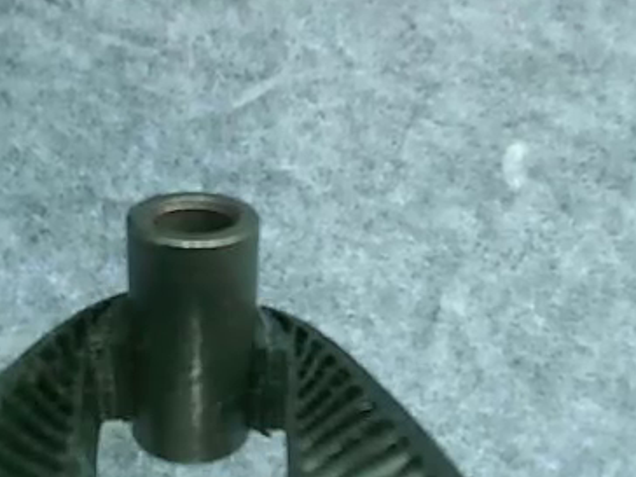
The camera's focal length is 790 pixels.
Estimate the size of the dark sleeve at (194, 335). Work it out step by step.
Real span ≈ 3.9 cm
Edge pixels: (192, 192), (196, 461)
Span in pixels = √((196 − 192)² + (461 − 192)²) = 269 px
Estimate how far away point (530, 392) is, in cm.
15.8
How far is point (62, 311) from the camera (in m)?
0.151
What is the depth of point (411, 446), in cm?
9.2
